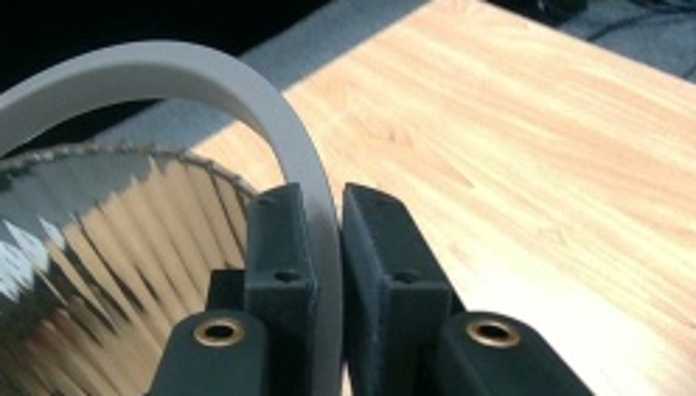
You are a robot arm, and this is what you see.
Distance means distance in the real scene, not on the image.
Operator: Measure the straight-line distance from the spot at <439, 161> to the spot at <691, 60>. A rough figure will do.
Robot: Roughly 117 cm
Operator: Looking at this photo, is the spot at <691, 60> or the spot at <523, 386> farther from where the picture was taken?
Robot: The spot at <691, 60>
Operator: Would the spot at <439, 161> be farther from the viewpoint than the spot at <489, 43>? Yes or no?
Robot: No
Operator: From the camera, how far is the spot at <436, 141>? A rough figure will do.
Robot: Roughly 55 cm
